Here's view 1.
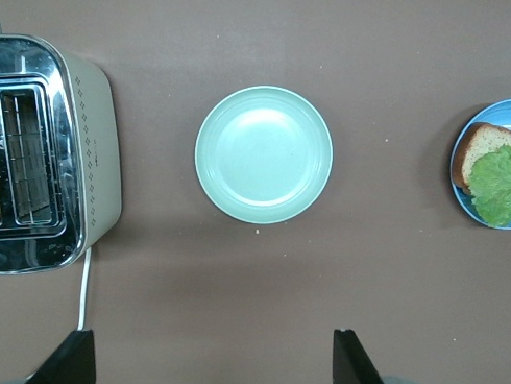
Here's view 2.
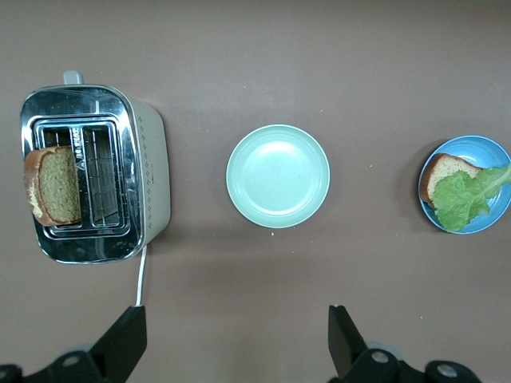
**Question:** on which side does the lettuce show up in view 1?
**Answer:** right

